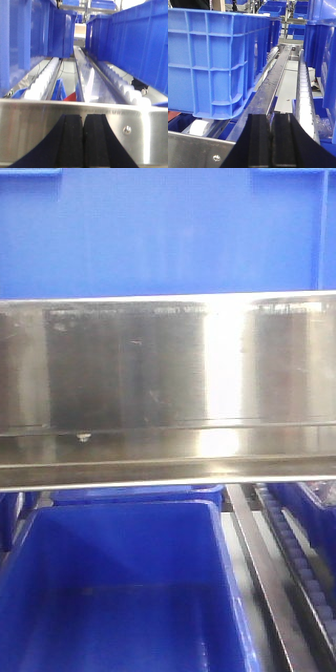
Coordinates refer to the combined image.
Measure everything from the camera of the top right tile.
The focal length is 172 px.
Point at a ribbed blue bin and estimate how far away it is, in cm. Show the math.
Location: (209, 60)
Endpoints: (210, 118), (218, 11)
Size in pixels = sqrt((218 - 210)**2 + (118 - 11)**2) = 107 px
True size ~ 15.7 cm
Distance = focal length * true size / size in pixels = 172 * 15.7 / 107 = 25.2 cm
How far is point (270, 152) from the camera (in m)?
0.08
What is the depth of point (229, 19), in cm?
22.1
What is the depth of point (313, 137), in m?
0.26
